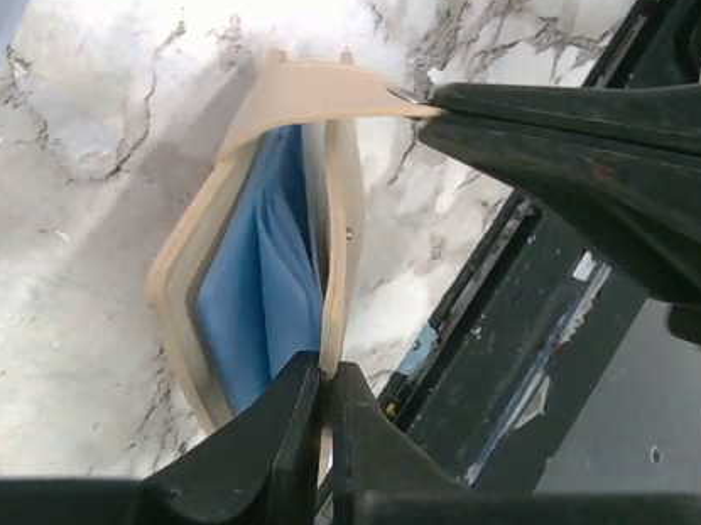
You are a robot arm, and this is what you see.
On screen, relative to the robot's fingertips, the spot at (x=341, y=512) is lower.
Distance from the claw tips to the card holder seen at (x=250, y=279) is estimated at 1 inch.
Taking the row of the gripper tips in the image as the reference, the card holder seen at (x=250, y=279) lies above it.
